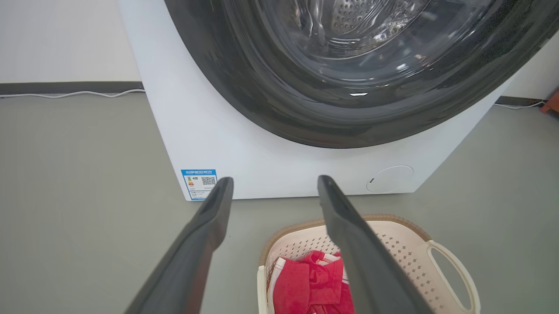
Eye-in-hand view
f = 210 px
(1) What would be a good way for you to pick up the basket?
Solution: Grip it by a handle
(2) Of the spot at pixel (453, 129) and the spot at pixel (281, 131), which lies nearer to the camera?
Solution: the spot at pixel (281, 131)
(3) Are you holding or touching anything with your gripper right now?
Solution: No, your gripper is open and nothing is between its fingers.
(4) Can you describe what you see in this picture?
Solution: Your open gripper is above a light-coloured basket with red fabric in it, in front of a white front-loading washing machine on a grey floor.
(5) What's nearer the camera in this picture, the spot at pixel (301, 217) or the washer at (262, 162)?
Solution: the washer at (262, 162)
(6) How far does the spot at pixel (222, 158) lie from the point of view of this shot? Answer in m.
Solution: roughly 0.379 metres
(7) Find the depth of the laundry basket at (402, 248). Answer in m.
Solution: roughly 0.366 metres
